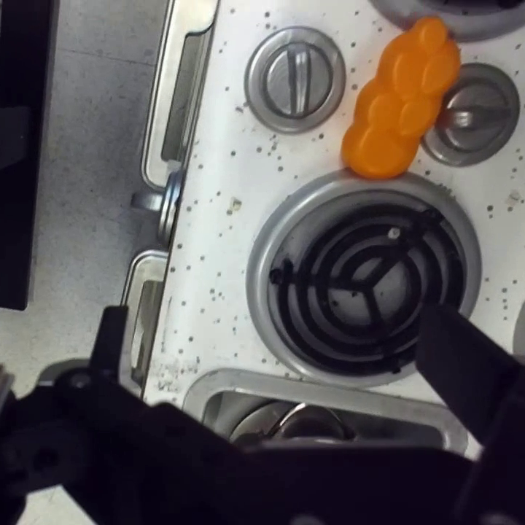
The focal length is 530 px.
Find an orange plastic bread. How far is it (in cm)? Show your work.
Location: (400, 97)
Edges: (371, 81), (436, 118)
Apparent size = sqrt((436 - 371)^2 + (118 - 81)^2) = 75 px
Actual size ≈ 4.0 cm
Depth = focal length * actual size / apparent size = 530 * 4.0 / 75 = 28.3 cm
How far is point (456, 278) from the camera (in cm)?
31.7
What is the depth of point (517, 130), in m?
0.30
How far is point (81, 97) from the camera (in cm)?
86.5
